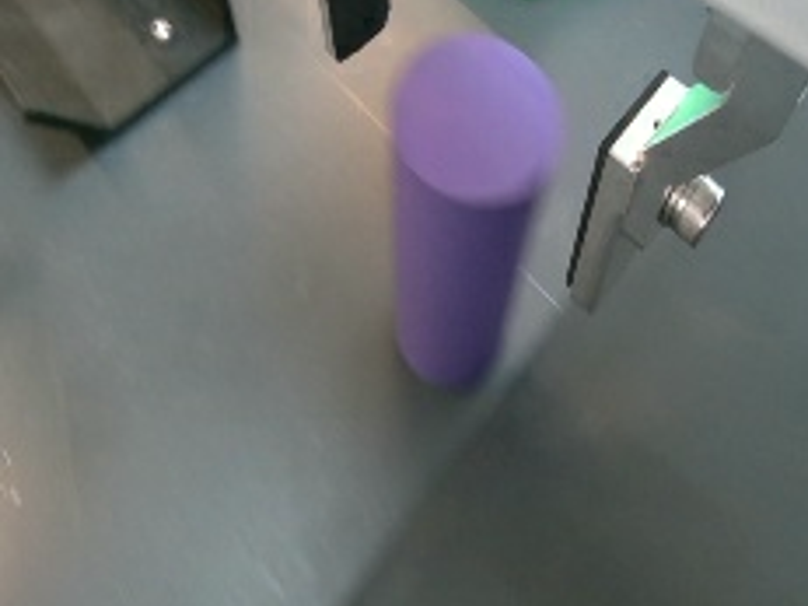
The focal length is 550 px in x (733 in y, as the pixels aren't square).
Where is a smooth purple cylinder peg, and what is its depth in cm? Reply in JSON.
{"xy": [477, 124], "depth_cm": 15.7}
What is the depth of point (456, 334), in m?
0.195
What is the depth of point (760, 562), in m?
0.120
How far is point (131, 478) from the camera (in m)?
0.209
